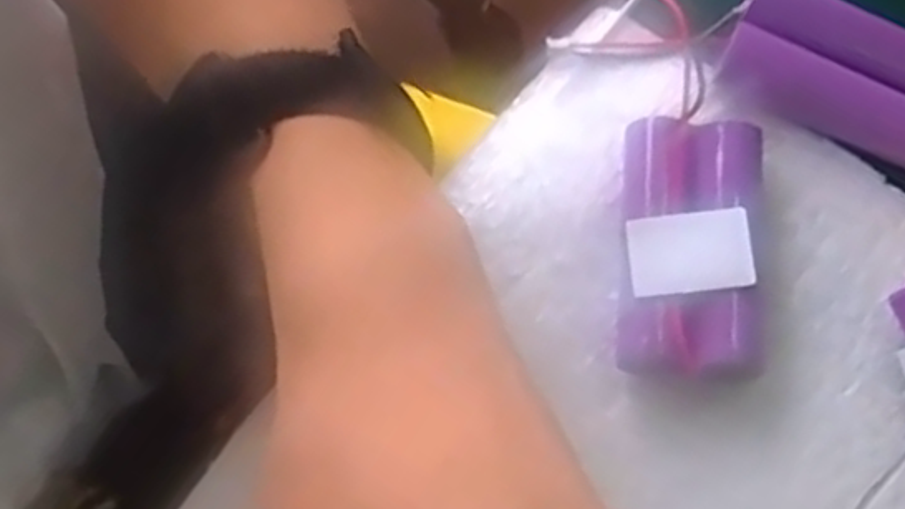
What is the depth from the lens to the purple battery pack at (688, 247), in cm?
27.0
